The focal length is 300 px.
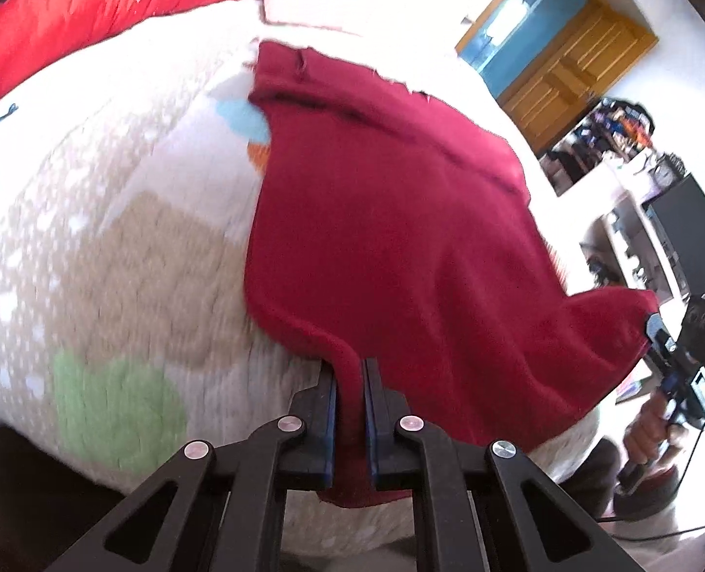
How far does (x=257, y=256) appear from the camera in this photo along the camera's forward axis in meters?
0.17

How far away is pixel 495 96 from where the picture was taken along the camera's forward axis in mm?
2670

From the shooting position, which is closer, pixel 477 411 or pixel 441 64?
pixel 477 411

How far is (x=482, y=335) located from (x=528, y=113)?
3.13 metres

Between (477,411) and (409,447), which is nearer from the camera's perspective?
(409,447)

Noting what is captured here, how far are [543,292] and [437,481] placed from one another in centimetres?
29.7

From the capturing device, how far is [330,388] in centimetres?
9.6

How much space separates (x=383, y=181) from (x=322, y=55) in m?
0.23

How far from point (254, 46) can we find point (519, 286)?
465 millimetres

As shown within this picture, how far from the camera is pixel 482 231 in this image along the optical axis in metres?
0.27

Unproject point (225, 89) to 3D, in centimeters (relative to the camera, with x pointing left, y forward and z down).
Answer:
(13.1, 24.5, -20.7)

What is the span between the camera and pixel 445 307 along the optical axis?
20.9cm

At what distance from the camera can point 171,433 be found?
0.12 m

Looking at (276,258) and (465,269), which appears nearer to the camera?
(276,258)

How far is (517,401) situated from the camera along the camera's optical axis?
0.18 meters

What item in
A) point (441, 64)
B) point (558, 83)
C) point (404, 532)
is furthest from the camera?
point (558, 83)

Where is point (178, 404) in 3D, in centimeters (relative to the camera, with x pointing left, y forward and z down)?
(8.7, 12.4, 5.9)

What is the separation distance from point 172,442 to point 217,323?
70mm

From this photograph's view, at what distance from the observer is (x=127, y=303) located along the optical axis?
129mm

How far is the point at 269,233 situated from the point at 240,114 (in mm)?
151

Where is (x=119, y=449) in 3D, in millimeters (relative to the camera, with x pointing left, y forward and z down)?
(116, 99, 80)

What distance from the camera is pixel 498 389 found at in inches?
7.39

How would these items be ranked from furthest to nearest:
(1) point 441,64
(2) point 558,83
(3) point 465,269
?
(2) point 558,83 > (1) point 441,64 > (3) point 465,269
